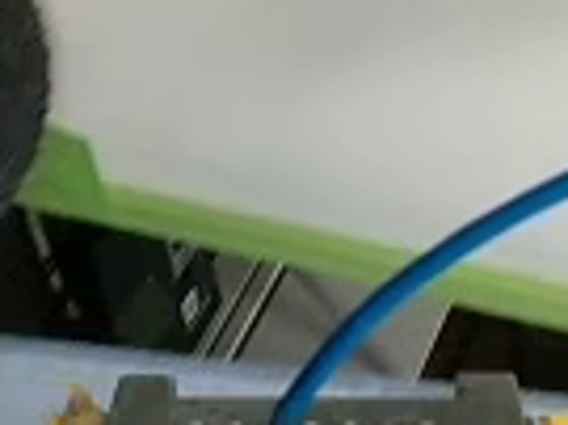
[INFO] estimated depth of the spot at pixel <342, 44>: 38.1cm
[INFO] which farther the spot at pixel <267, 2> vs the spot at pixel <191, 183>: the spot at pixel <191, 183>
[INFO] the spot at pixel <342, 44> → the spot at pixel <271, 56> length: 3.0cm
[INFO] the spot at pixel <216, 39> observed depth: 41.0cm
